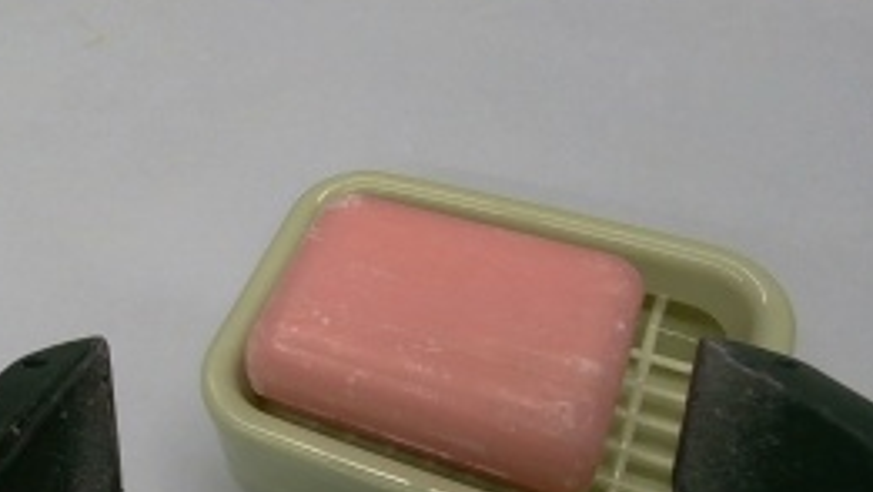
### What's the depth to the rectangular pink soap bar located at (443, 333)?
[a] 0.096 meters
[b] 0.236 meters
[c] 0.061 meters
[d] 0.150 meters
d

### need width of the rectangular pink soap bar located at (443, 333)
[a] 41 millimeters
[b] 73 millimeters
b

